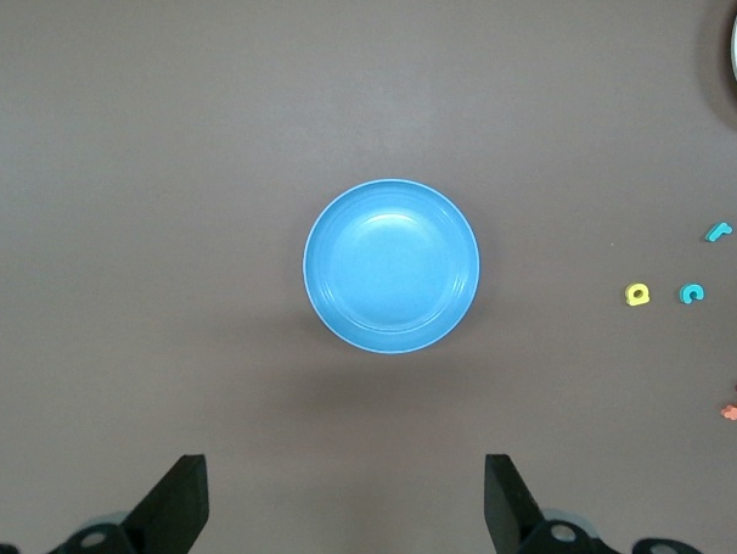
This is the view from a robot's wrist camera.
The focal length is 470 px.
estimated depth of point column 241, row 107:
20.8 inches.
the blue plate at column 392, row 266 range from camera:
21.5 inches.
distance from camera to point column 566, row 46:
20.2 inches.
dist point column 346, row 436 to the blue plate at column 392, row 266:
8.7 inches.
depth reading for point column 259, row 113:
20.8 inches.
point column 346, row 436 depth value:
23.0 inches.
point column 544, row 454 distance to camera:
23.0 inches.
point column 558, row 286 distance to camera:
21.7 inches.
